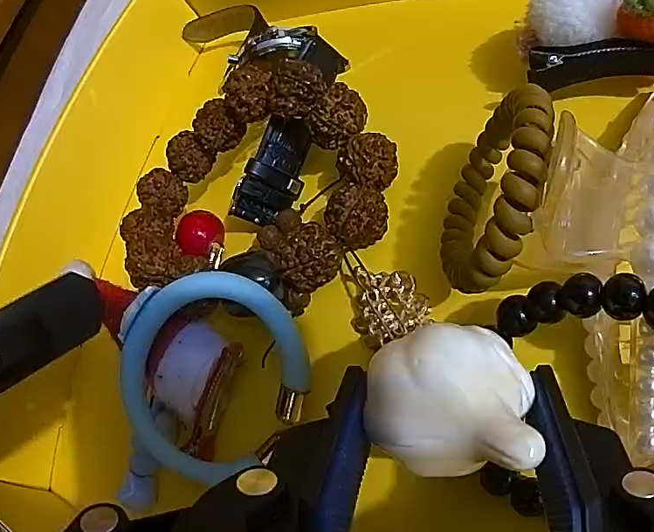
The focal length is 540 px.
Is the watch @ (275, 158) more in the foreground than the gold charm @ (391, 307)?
no
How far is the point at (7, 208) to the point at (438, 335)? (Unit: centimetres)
That's roughly 33.8 cm.
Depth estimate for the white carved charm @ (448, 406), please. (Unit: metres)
Depth: 0.095 m.
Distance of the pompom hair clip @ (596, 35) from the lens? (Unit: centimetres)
It's about 13.4 cm away.
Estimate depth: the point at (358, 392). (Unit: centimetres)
10.7 cm.
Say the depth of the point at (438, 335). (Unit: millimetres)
About 103 mm from the camera.
